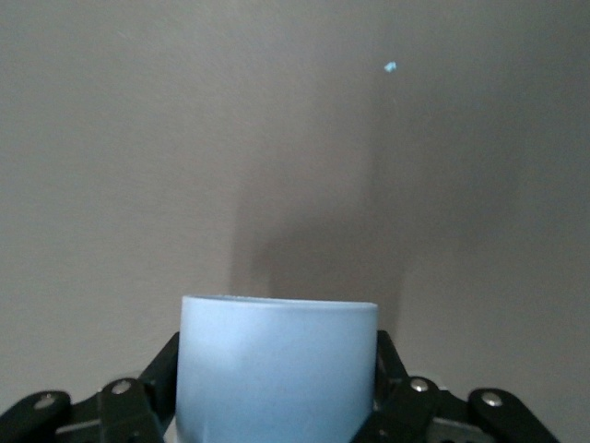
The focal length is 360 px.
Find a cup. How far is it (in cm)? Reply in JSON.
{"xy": [275, 369], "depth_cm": 10.2}
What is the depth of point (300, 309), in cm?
10.5
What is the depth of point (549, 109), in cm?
21.6
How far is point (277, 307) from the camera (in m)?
0.104
